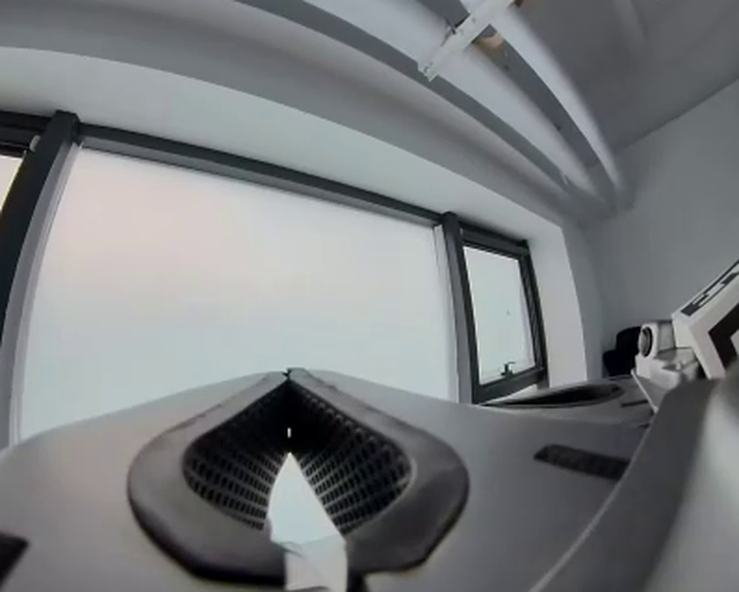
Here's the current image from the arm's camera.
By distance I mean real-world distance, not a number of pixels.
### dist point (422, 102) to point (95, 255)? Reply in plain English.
Looks like 49.4in.

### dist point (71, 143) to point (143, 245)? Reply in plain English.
Looks like 16.6in.

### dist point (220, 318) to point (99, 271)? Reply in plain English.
Looks like 15.0in.

